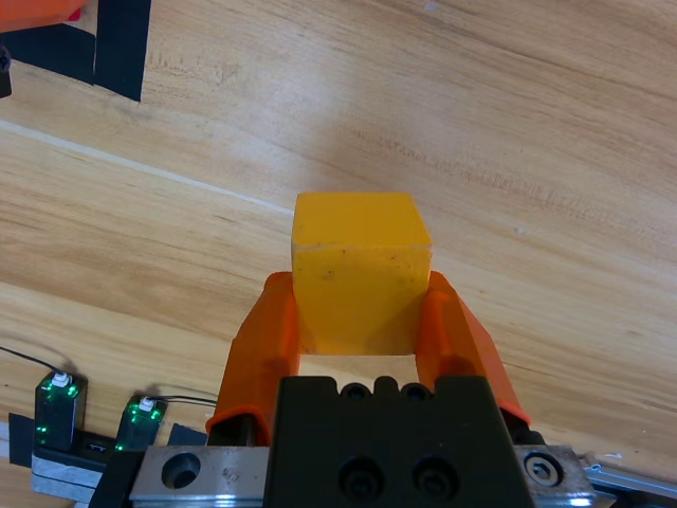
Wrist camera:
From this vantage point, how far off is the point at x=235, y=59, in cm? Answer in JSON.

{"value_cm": 17}

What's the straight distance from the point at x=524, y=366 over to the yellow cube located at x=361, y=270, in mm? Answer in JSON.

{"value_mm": 174}

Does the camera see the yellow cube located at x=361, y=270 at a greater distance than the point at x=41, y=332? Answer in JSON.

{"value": false}

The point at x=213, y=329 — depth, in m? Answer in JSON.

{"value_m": 0.24}

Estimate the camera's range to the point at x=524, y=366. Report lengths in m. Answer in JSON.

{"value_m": 0.25}

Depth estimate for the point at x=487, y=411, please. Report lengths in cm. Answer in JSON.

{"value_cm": 8}

